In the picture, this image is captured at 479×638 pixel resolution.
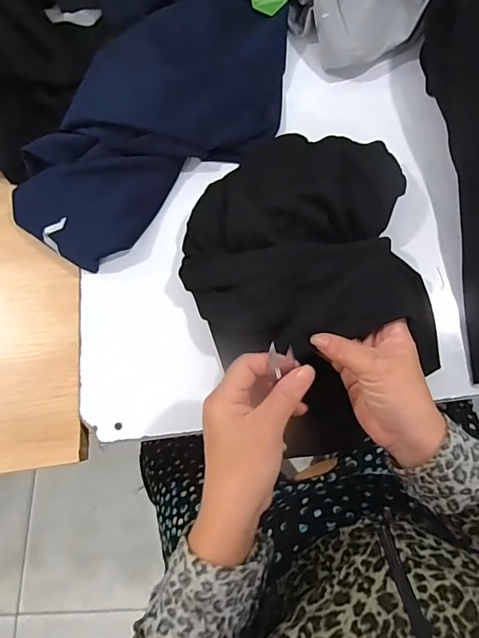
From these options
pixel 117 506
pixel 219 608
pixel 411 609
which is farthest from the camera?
pixel 117 506

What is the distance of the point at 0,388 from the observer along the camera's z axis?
0.508 meters

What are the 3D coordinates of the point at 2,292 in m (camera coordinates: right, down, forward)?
(-0.279, -0.034, 0.529)

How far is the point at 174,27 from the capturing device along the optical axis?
49.1 centimetres

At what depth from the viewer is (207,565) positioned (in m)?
0.308

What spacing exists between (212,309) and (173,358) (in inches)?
2.87

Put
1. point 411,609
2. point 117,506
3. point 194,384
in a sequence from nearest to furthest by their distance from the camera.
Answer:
point 411,609, point 194,384, point 117,506

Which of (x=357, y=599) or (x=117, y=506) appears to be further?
(x=117, y=506)

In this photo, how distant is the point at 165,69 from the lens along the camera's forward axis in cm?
48.6

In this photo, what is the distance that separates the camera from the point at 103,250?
0.512 meters

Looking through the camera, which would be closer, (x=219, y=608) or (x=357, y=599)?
(x=357, y=599)

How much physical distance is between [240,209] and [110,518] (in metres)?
0.960

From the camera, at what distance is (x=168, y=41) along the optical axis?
0.489m

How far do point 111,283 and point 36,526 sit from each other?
90.0 centimetres

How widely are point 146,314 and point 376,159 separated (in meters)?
0.318

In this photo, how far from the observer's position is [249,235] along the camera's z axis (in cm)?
45.4

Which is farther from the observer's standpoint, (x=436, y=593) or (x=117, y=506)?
(x=117, y=506)

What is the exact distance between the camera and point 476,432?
20.40 inches

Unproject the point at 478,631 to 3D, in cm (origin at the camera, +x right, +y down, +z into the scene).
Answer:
(13.4, 17.2, 25.2)

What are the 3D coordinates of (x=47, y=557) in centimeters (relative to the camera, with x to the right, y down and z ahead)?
(-45.1, 55.6, 112.0)

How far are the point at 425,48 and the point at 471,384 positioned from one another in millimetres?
414

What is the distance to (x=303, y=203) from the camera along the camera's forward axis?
439 mm

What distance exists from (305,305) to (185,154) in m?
0.259
